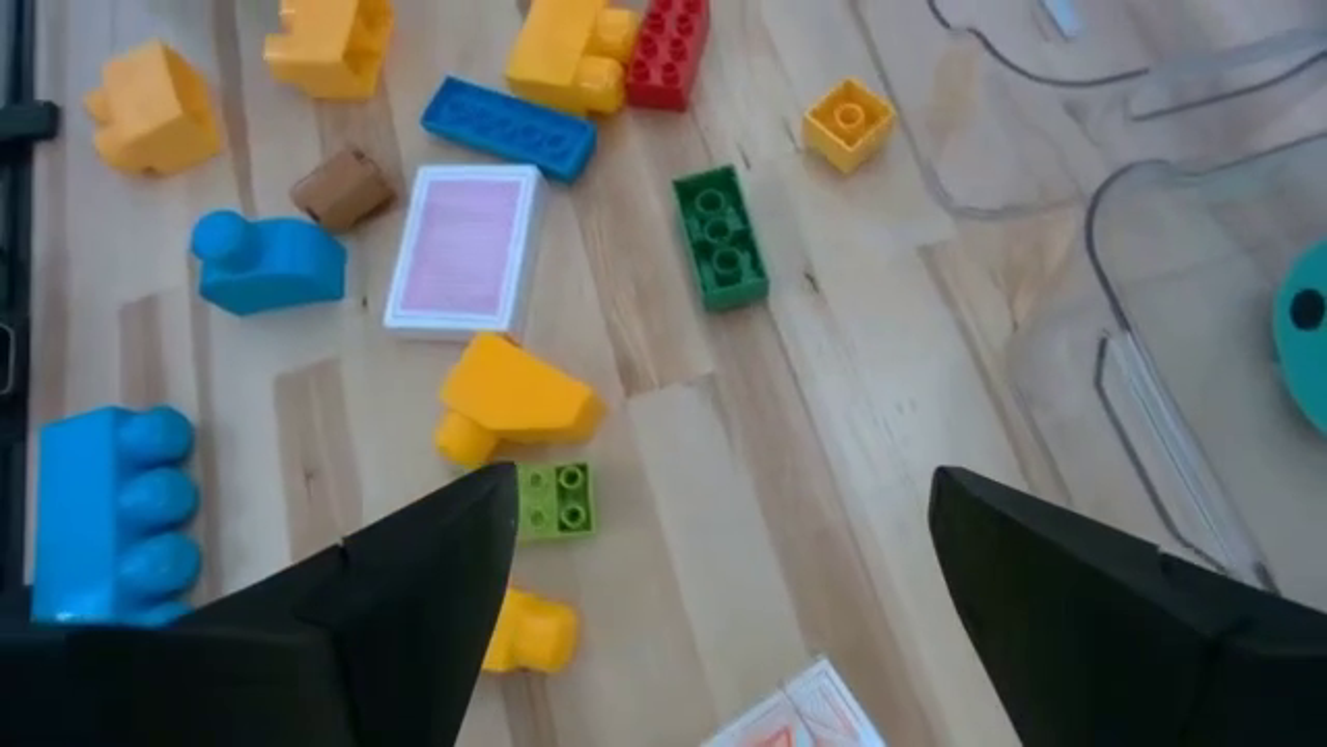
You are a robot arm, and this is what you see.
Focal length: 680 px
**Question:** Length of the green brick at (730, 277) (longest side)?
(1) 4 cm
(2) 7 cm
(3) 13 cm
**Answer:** (2)

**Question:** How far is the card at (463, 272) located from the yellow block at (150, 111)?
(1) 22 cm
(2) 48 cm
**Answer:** (1)

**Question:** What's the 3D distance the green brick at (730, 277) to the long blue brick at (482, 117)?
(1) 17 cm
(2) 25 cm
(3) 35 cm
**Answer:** (1)

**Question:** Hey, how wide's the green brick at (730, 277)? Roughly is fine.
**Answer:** 3 cm

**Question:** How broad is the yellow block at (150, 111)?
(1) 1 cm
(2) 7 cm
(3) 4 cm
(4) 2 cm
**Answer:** (2)

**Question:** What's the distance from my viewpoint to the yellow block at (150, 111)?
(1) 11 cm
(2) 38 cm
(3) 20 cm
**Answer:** (2)

